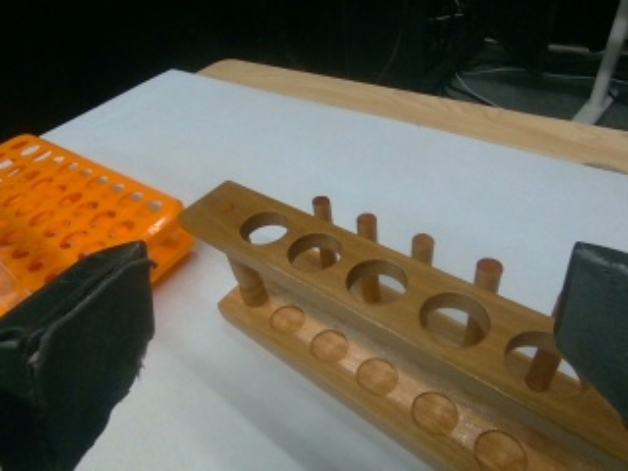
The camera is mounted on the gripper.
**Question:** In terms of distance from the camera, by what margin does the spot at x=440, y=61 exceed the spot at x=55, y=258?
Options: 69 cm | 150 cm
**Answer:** 150 cm

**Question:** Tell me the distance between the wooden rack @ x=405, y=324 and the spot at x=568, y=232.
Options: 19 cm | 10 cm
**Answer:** 19 cm

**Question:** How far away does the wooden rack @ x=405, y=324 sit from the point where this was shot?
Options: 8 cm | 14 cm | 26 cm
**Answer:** 14 cm

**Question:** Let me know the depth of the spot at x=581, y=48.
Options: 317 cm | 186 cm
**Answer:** 186 cm

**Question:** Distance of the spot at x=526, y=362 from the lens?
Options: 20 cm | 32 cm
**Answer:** 20 cm

